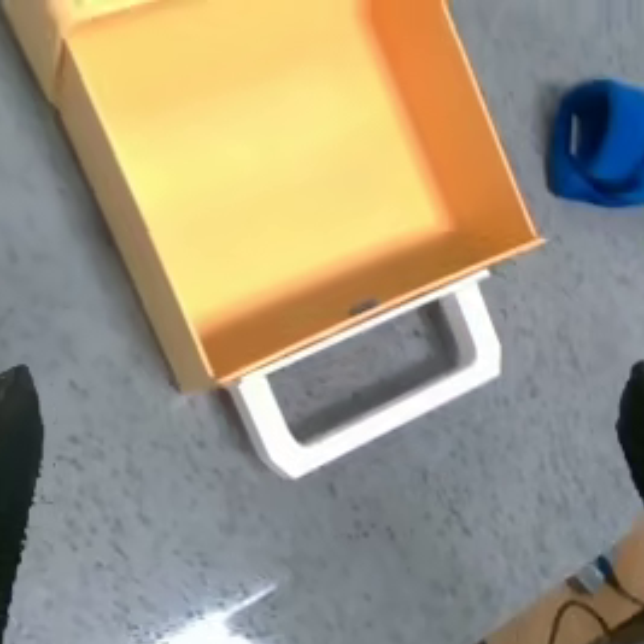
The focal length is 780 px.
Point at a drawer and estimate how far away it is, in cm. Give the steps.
Position in the image: (285, 170)
Edge pixels: (121, 253), (479, 88)
Size in pixels = √((479 − 121)² + (253 − 88)²) = 394 px
Real size ≈ 20.1 cm
Distance from the camera = focal length × real size ÷ size in pixels = 780 × 20.1 ÷ 394 = 39.8 cm
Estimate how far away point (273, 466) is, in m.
0.376
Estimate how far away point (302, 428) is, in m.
0.413
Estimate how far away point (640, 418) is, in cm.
11.1
